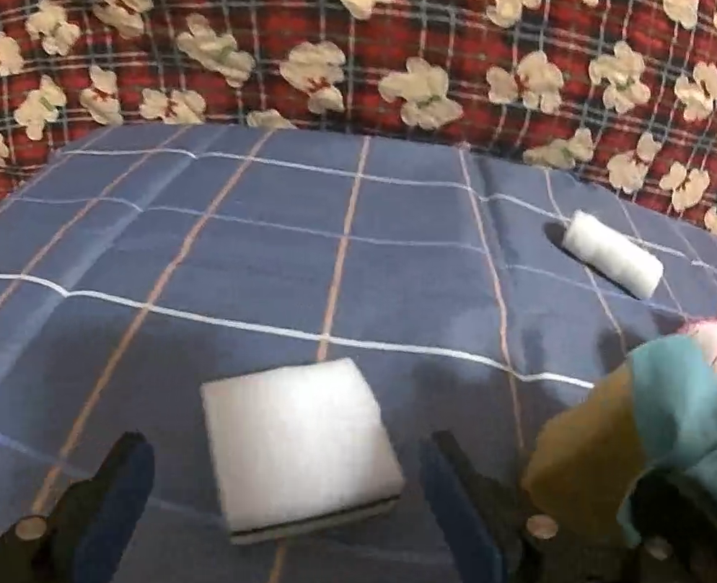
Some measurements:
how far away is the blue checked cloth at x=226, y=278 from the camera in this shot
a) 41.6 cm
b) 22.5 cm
b

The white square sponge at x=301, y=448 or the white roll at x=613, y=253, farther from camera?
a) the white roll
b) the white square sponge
a

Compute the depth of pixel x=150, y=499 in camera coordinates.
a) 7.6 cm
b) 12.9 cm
b

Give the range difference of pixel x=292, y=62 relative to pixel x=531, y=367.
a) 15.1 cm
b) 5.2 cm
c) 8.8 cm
a

